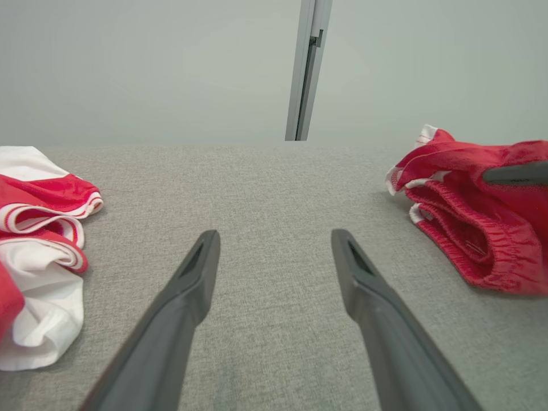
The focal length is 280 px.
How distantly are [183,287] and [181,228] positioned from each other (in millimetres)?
157

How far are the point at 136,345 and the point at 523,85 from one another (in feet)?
3.72

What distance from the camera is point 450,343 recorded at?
0.564 ft

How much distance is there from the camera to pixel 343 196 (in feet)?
0.94

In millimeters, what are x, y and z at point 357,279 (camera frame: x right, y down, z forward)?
(23, 20, 78)

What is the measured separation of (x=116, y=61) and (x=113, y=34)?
4.8cm

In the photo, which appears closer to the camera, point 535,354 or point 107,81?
point 535,354

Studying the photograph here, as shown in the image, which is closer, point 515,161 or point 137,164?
point 515,161

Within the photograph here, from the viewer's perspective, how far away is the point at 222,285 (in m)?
0.19

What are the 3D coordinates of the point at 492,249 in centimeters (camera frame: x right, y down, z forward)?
(15.0, 3.0, 19.0)

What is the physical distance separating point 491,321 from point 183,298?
0.691ft

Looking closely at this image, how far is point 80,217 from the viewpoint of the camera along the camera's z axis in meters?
0.22

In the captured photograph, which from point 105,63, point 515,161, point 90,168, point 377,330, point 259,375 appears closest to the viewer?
point 377,330

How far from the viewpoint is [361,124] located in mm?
767

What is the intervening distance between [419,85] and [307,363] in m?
0.79

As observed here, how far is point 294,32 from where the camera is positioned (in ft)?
1.90

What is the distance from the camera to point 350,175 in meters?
0.33

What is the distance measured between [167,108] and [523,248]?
2.058 ft

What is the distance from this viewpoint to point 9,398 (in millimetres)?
130

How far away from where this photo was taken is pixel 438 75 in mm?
717

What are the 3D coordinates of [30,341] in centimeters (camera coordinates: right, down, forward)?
(-11.7, 6.5, 13.5)

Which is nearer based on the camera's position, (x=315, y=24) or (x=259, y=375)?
(x=259, y=375)

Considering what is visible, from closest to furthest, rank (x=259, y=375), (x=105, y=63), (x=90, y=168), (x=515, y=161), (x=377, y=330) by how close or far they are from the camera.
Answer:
(x=377, y=330) < (x=259, y=375) < (x=515, y=161) < (x=90, y=168) < (x=105, y=63)
